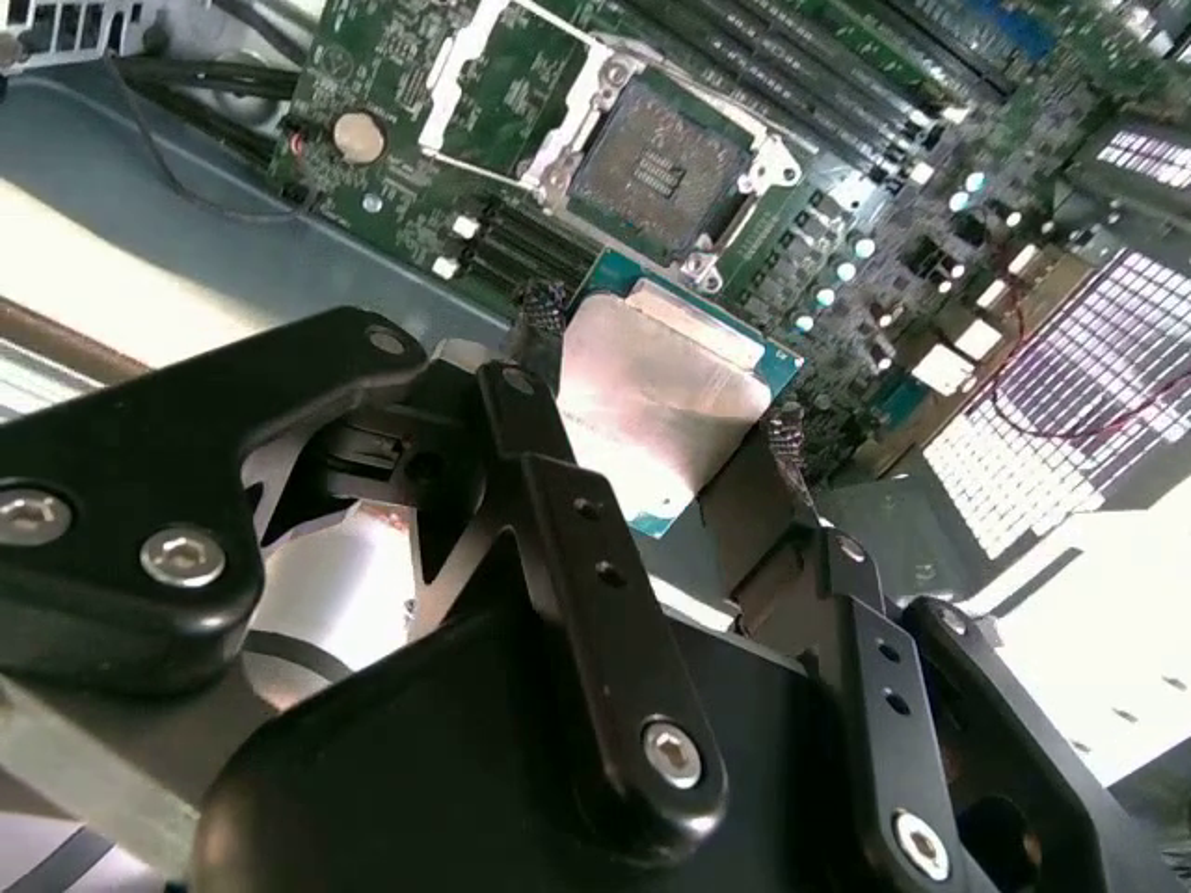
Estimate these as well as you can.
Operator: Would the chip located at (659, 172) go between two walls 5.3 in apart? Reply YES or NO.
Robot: YES
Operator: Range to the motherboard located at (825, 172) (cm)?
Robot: 30.6 cm
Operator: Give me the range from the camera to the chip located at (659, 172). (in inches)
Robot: 12.1 in
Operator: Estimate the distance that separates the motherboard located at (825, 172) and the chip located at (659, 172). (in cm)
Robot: 6.9 cm
